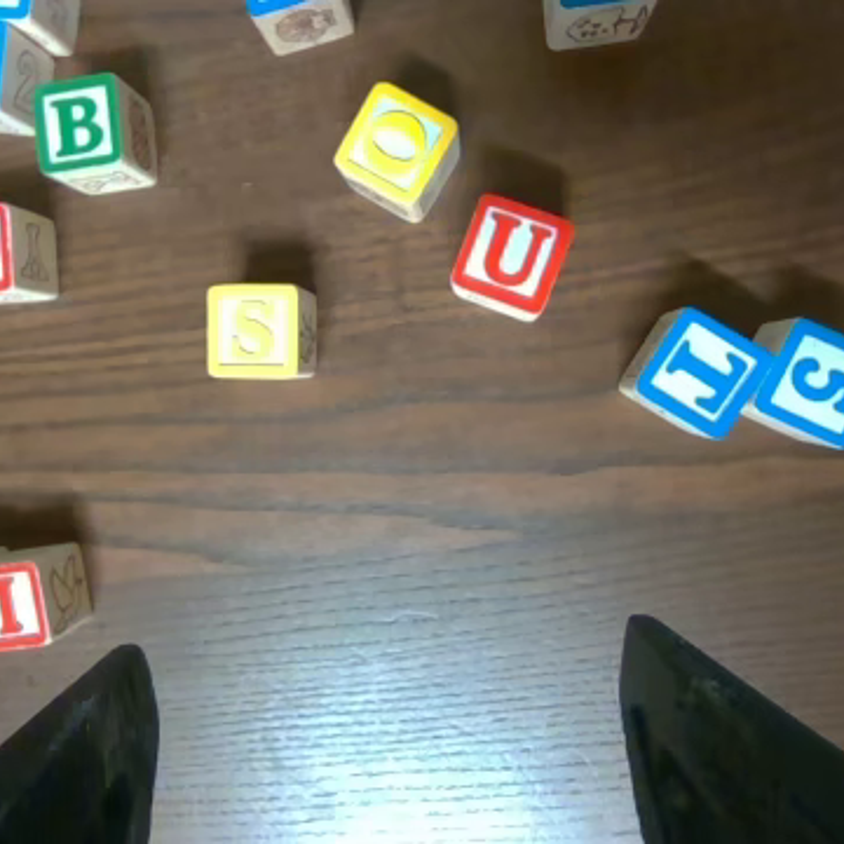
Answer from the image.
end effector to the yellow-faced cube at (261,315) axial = 6.5in.
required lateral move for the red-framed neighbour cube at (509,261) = Right.
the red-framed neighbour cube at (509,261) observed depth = 9.2in.
